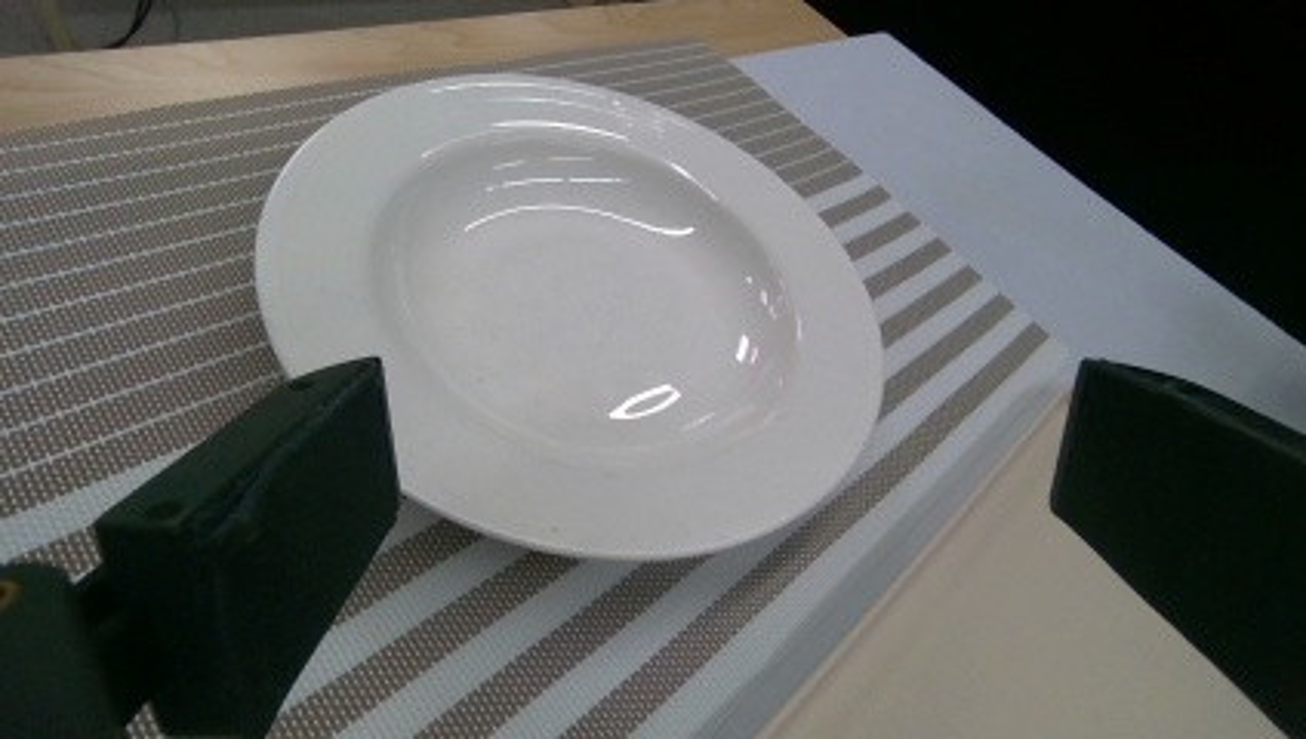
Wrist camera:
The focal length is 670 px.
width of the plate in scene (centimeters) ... 20.2
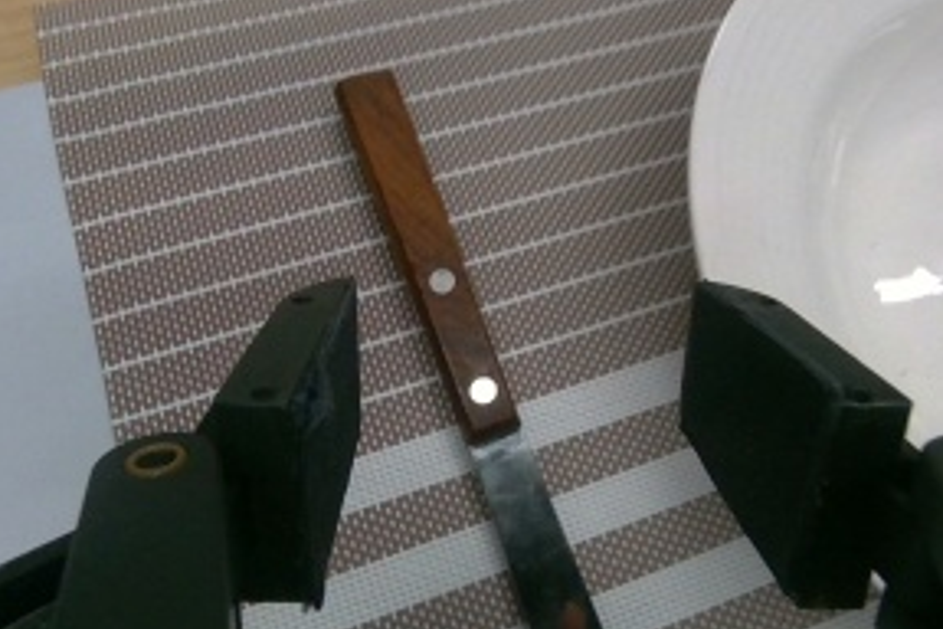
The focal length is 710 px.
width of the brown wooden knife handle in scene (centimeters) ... 1.3
